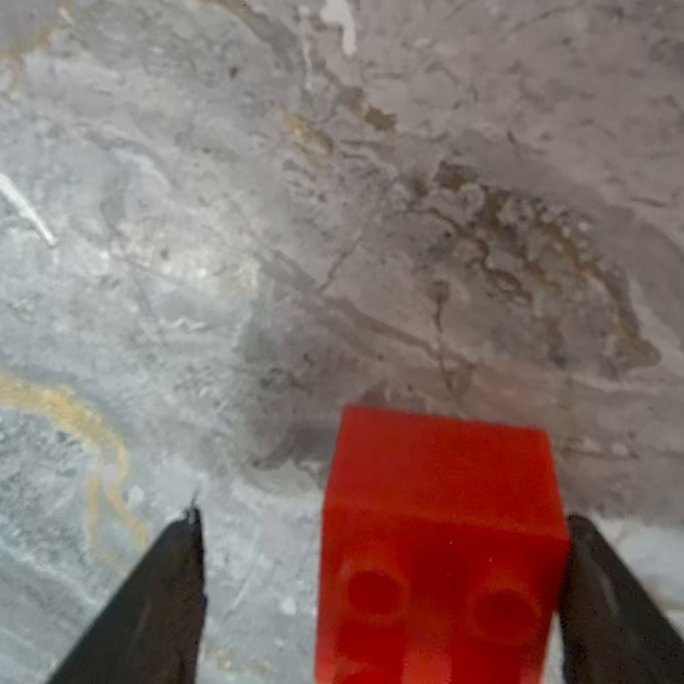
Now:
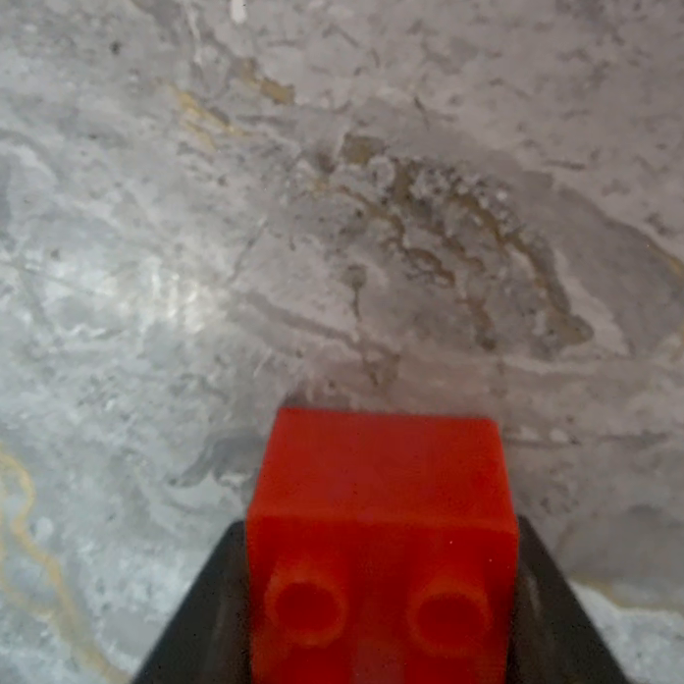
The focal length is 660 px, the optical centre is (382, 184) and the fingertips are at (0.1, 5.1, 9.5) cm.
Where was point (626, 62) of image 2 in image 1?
out of view
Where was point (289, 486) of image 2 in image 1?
[360, 479]
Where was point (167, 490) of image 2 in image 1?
[250, 471]
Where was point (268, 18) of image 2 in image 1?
[376, 52]
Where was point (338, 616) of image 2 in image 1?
[401, 602]
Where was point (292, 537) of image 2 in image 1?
[362, 527]
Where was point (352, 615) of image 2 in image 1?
[414, 602]
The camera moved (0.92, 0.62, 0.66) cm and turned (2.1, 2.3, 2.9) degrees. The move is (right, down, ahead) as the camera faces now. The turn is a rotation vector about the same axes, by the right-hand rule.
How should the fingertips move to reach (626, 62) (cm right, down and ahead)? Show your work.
Match in image 1: out of view, so can't triangulate
Depth by eye ≈ 8.3 cm
Right of the camera = (x - centre x) · depth / focal length = (626 - 382) · 8.3 / 660 = 3.1 cm
Down from the camera = (y - centre y) · depth / focal length = (62 - 184) · 8.3 / 660 = -1.5 cm
Offset = (right, down, depth) - fingertips = (3.1, -1.5, 8.3) - (0.1, 5.1, 9.5) = (3.0, -6.6, -1.2) cm
If I closed now, would that point be between the fingertips? no
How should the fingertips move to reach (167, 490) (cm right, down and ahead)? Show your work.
Match in image 1: (250, 471)
Lens distortion: small
Without the rotation = (250, 471) rotated by (-2.1, -2.3, -2.9) degrees = (235, 510)
Disparity in x = 235 - 167 = 68 px
Pixels from centre = 235 - 382 = -147 px
Depth = (focal length · move right - pixels from centre · move ahead) / disparity = (660 · 0.92 - (-147) · 0.66) / 68 = (607.2 - (-97.02)) / 68 = 704.22 / 68 = 10.4 cm
Right of the camera ≈ -3.4 cm
Down from the camera ≈ 4.5 cm
Offset = (right, down, depth) - fingertips = (-3.4, 4.5, 10.4) - (0.1, 5.1, 9.5) = (-3.5, -0.6, 0.9) cm
If I closed now, would that point be between the fingertips? maybe
